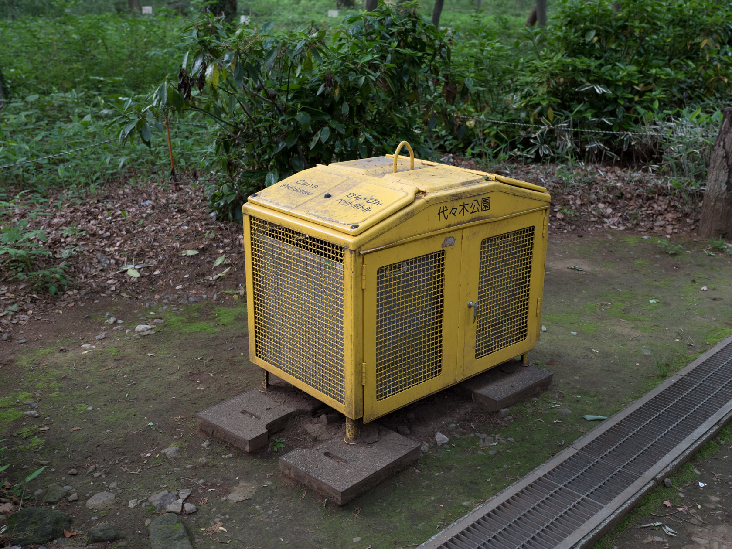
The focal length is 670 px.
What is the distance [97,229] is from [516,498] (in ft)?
15.7

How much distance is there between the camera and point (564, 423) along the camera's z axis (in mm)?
3843

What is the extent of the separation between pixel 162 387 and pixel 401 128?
3075 millimetres

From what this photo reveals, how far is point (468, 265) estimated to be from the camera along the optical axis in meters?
3.60

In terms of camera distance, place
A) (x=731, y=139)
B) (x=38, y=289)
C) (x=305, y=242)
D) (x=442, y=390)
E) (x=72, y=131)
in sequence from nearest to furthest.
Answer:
(x=305, y=242)
(x=442, y=390)
(x=38, y=289)
(x=731, y=139)
(x=72, y=131)

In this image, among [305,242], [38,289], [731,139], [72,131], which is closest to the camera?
[305,242]

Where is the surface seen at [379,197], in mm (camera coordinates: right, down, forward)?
(67, -380, 3309)

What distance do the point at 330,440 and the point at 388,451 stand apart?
330 mm

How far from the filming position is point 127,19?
569 inches

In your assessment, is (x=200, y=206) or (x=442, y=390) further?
(x=200, y=206)

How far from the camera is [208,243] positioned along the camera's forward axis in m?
6.27

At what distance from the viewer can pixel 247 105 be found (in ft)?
19.4

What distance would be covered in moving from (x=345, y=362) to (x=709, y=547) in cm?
184

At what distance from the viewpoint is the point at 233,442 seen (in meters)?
3.58

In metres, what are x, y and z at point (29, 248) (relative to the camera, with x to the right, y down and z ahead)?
(-2.75, -0.21, 5.61)

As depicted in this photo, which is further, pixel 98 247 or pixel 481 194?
pixel 98 247

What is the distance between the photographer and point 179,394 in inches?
164

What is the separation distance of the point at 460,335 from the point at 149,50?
10.5 metres

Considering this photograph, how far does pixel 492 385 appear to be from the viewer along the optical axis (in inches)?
159

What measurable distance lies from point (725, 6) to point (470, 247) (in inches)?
429

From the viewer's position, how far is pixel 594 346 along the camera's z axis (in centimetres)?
477

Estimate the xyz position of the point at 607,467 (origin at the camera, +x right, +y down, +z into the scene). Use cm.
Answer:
(126, 100, 341)

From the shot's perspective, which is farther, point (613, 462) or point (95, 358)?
point (95, 358)
